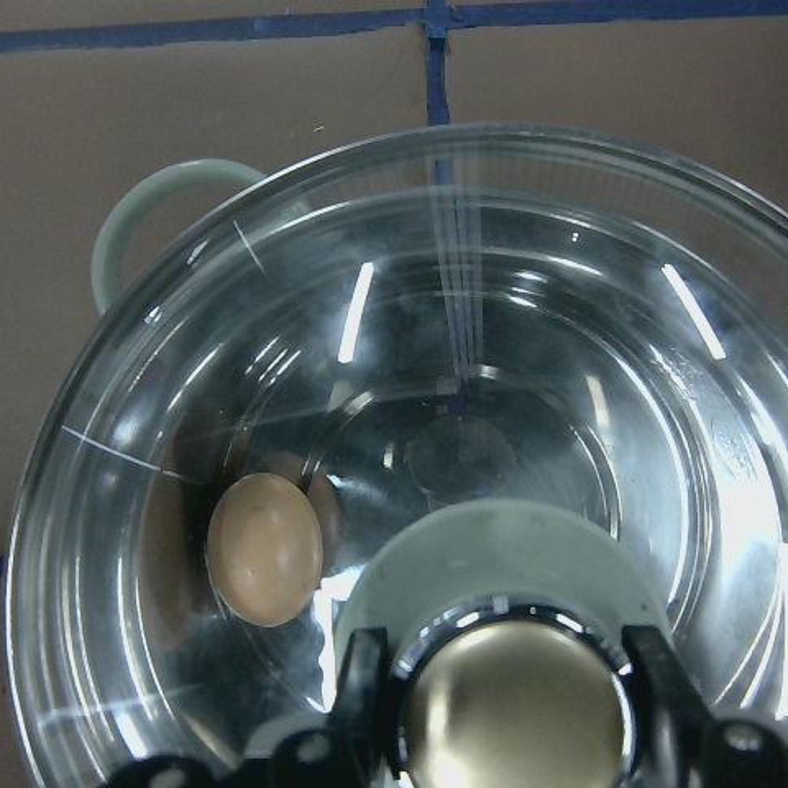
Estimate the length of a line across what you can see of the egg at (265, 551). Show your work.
True size: about 5.6 cm
Endpoints: (265, 473), (265, 626)
Size in the image = 626 - 473 = 153 px
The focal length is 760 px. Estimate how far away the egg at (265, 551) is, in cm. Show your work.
Distance = focal length * true size / size in the image = 760 * 5.6 / 153 = 27.8 cm
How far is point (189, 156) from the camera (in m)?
0.34
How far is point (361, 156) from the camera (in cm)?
18.5
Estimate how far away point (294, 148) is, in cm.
34.2
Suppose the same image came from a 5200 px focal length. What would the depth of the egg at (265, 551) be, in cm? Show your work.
Distance = focal length * true size / size in the image = 5200 * 5.6 / 153 = 190.3 cm
